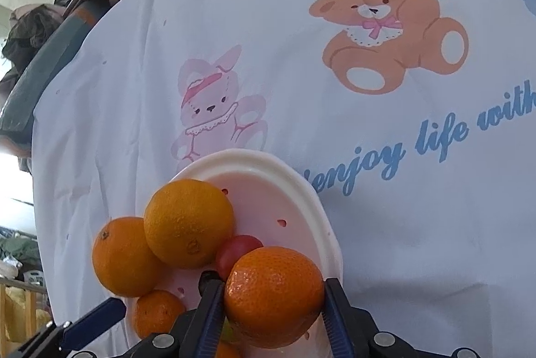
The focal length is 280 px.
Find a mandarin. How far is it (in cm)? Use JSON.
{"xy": [276, 296], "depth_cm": 9.8}
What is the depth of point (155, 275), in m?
0.20
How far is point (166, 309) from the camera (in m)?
0.19
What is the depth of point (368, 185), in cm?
14.7
